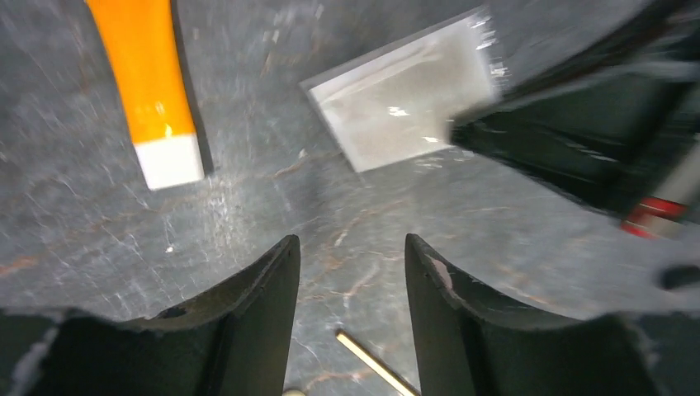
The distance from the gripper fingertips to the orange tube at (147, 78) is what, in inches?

The orange tube at (147, 78) is 5.9 inches away.

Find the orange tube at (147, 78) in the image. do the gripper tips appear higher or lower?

In the image, the gripper tips appear lower than the orange tube at (147, 78).

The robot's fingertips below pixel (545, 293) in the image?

No.

